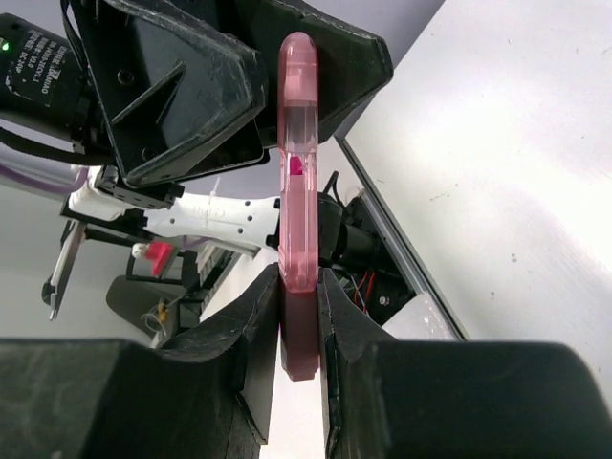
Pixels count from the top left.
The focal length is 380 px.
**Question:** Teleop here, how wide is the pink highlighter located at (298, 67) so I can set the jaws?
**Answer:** Approximately 11 mm

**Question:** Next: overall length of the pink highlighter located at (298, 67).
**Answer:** Approximately 109 mm

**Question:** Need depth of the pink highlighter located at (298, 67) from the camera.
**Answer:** Approximately 114 mm

